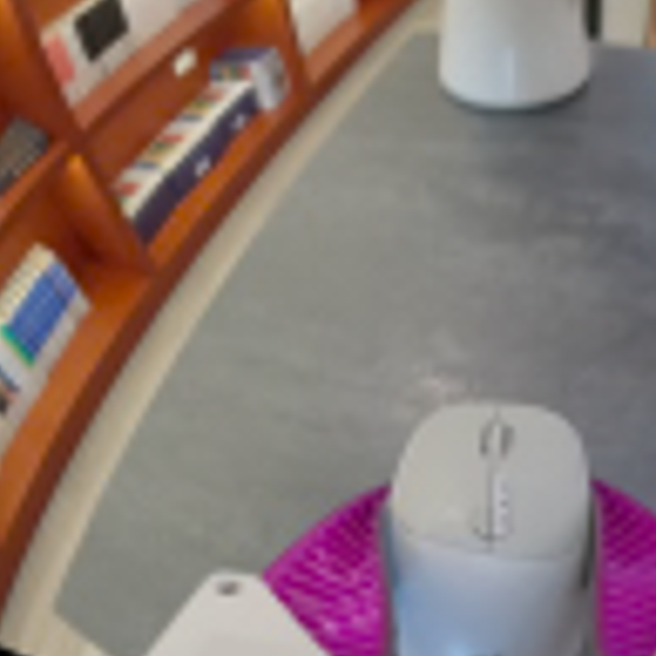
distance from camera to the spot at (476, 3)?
0.381 meters
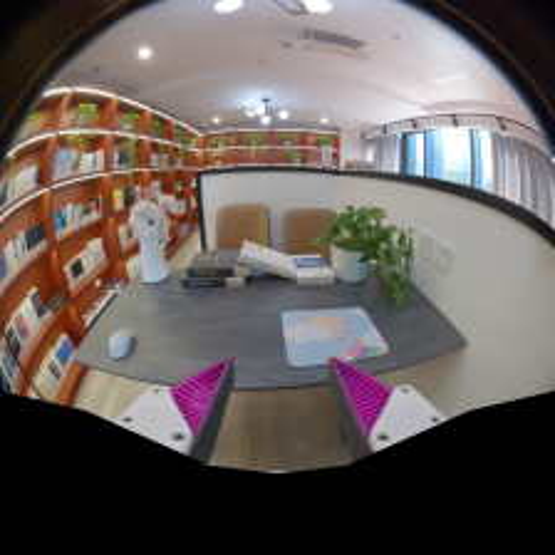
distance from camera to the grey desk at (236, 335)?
0.528 meters
